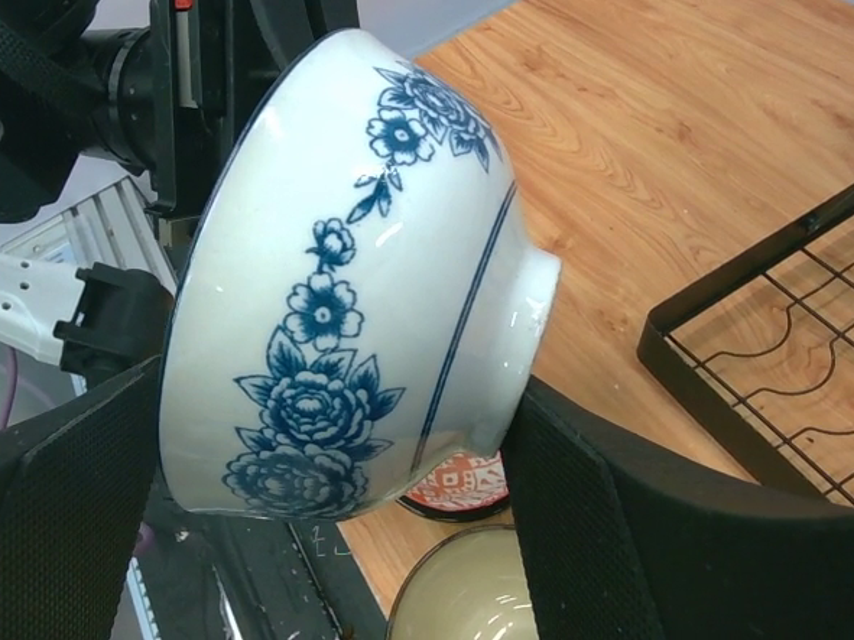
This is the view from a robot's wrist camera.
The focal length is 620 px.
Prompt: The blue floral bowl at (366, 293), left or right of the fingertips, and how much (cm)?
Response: right 0.8

